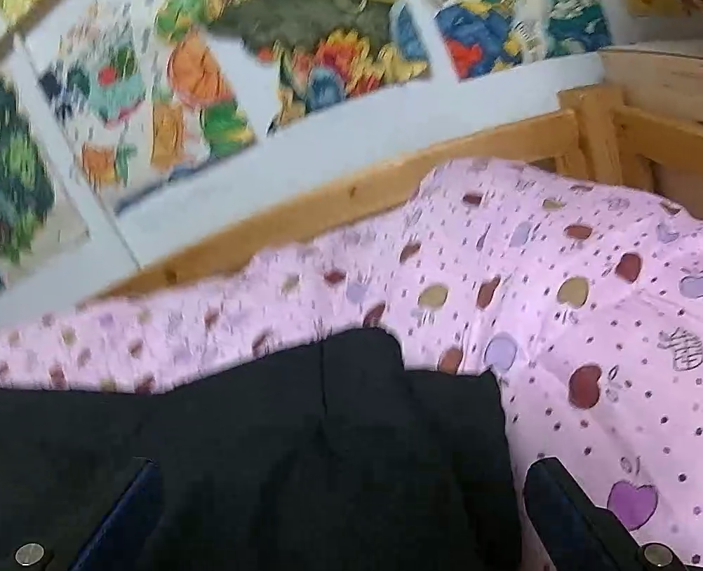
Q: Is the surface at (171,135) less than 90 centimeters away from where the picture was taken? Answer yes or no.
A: Yes.
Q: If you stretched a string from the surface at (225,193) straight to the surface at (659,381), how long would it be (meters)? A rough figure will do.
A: 0.57
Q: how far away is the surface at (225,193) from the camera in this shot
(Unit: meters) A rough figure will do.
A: 0.59
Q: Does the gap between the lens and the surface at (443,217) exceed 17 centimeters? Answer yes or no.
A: Yes.
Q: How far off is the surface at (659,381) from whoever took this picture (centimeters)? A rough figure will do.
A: 13
